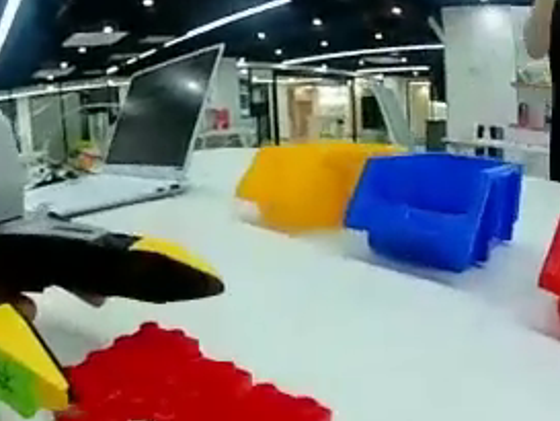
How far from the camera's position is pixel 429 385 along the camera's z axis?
0.179 meters

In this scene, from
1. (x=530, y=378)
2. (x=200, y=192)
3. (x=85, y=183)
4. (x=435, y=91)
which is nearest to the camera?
(x=530, y=378)

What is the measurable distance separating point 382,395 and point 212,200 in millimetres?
485

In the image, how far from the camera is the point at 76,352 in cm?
20.5

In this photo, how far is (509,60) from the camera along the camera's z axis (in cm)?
402.7

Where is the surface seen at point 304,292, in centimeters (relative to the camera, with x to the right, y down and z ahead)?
(1.7, 5.5, 28.7)

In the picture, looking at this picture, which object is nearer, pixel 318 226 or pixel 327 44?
pixel 318 226

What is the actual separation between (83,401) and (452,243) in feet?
0.857

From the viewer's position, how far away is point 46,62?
16.540 feet

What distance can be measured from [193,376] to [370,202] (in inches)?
9.51

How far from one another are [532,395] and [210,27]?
5571 mm

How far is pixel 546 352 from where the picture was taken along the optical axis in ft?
0.653

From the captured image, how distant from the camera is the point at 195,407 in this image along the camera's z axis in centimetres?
12.5

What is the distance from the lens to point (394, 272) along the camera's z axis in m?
0.325

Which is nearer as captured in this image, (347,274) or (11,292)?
(11,292)

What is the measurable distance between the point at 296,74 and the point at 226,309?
17.857 feet

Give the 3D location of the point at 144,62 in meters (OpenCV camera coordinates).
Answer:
(-1.758, -2.081, 5.486)

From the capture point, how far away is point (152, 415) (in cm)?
12.3

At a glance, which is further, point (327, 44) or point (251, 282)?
point (327, 44)

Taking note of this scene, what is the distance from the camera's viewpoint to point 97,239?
0.201m

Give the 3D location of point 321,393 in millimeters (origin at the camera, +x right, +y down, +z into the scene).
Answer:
(20, 79, 176)

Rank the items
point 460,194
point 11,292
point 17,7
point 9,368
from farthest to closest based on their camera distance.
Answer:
point 17,7, point 460,194, point 11,292, point 9,368

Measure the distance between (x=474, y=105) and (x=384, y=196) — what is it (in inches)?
185.50
